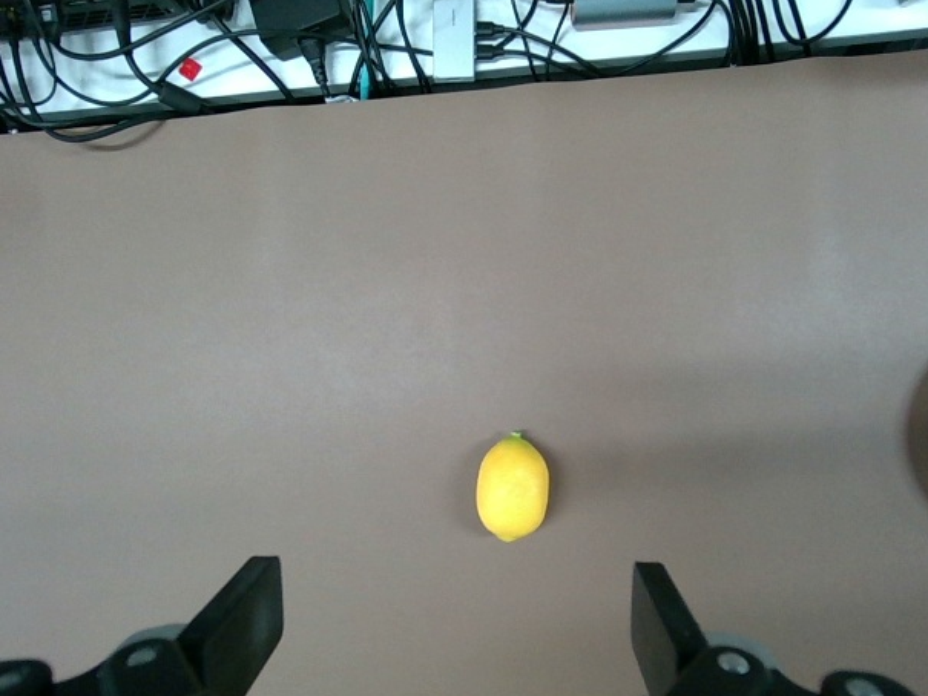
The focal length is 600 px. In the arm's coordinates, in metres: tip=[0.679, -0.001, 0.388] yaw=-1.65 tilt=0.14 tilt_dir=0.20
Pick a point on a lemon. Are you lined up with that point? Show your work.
Lemon: pixel (513, 476)
Where the gripper would land: (499, 457)
Gap right in the image: about 0.011 m
Gap up in the image: about -0.014 m
Image right, in the arm's axes = (cos(yaw), sin(yaw)) = (cos(-1.65), sin(-1.65)) = (-0.079, -0.997)
Image up, in the arm's axes = (-sin(yaw), cos(yaw)) = (0.997, -0.079)
Move = gap right * image right + gap up * image up = 0.011 * (-0.079, -0.997) + (-0.014) * (0.997, -0.079) = (-0.015, -0.010) m
Goal = tip + move = (0.679, -0.001) + (-0.015, -0.010) = (0.664, -0.011) m
Length of the move = sqrt((-0.015)^2 + (-0.010)^2) = 0.018 m
Lined up (within 0.02 m)? 0.018 < 0.02, so yes
